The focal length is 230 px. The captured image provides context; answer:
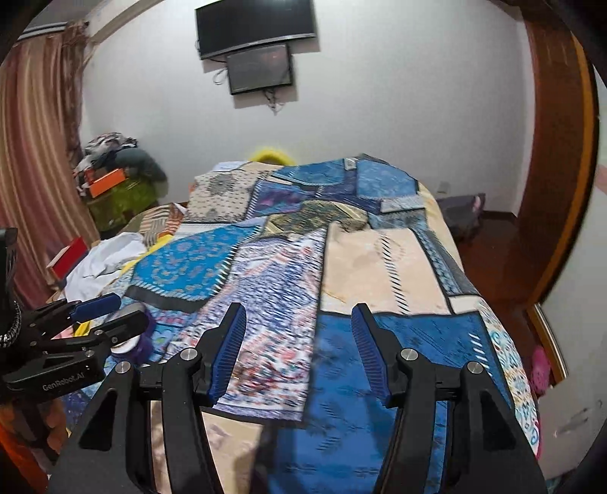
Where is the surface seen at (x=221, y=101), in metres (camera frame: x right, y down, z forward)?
(-0.493, -0.998, 1.272)

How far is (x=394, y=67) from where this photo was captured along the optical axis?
1.017m

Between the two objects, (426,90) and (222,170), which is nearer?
(222,170)

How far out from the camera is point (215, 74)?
3.793 ft

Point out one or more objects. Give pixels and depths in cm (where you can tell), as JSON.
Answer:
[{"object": "tray", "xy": [134, 348], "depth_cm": 22.8}, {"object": "curtain", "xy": [33, 171]}]

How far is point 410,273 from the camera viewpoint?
31.1 cm

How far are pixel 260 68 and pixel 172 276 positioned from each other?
131.8 cm

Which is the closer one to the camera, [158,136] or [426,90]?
[426,90]

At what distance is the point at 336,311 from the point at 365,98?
4.686 ft

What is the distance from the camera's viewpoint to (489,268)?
1108mm

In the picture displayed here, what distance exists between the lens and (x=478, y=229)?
1.378 metres

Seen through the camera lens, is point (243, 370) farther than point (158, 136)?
No

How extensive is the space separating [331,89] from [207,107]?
0.828 meters

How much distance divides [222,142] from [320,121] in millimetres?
682

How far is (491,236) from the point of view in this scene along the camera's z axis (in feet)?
4.394

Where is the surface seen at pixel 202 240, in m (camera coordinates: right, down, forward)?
(-0.205, -0.024, 0.487)

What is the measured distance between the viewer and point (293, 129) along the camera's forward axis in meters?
1.370

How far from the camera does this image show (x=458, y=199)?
131.2 centimetres
